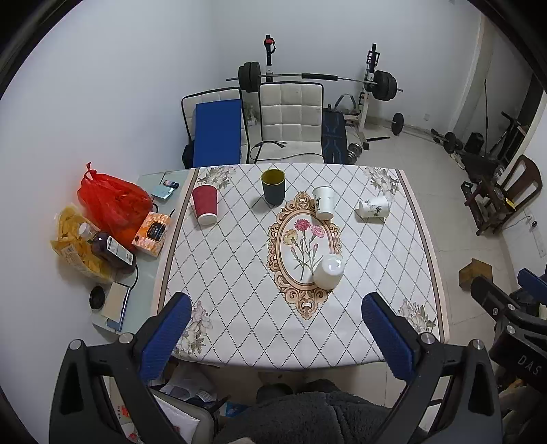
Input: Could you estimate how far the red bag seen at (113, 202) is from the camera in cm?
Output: 53.7 centimetres
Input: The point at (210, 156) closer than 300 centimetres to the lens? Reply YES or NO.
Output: YES
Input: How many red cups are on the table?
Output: One
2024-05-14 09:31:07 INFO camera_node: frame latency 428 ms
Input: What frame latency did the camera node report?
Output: 428 ms
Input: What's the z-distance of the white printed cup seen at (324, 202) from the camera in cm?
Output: 61.1 centimetres
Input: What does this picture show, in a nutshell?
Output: It shows a table with a few cups on a decorated cloth, with exercise equipment and chairs around it and robot-like arms in the foreground.
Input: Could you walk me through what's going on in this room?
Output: A table covered with a white diamond-patterned cloth with floral decorations stands in a room, with several cups on it. Behind it are white chairs and a barbell on a rack, while plastic bags and other items sit to the left. Black mechanical arms reach in from the bottom of the view.
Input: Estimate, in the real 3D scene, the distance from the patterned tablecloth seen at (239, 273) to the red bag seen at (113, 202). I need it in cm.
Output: 49.3 centimetres
